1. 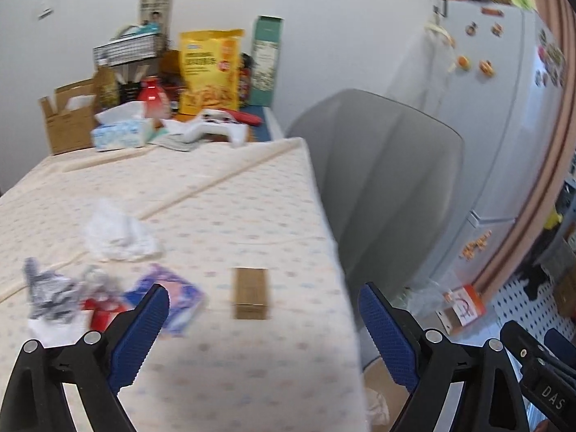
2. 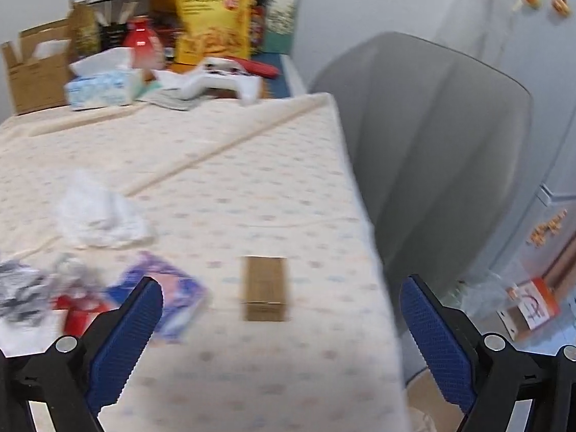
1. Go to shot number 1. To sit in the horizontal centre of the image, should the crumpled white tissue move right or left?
right
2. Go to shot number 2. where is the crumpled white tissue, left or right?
left
